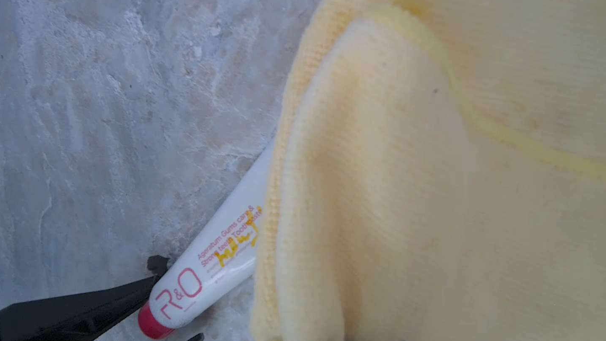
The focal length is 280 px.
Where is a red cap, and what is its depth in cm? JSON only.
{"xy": [151, 327], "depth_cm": 17.4}
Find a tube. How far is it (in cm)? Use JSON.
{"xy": [216, 264], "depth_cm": 15.3}
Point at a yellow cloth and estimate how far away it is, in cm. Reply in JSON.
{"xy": [496, 246], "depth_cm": 11.3}
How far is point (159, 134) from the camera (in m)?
0.185
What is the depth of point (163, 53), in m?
0.172
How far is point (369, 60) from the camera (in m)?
0.070
